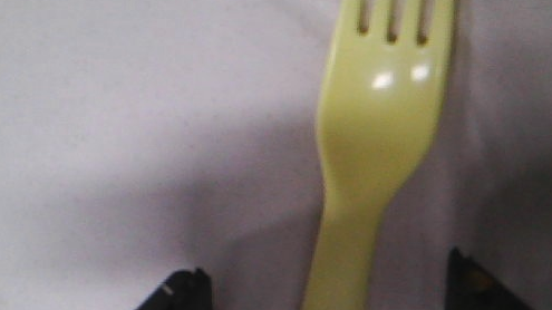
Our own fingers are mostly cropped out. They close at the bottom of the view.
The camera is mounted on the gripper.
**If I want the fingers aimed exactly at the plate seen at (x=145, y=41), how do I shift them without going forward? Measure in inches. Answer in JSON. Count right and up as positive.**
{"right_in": -1.7, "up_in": 2.0}

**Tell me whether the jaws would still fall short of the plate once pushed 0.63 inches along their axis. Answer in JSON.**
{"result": true}

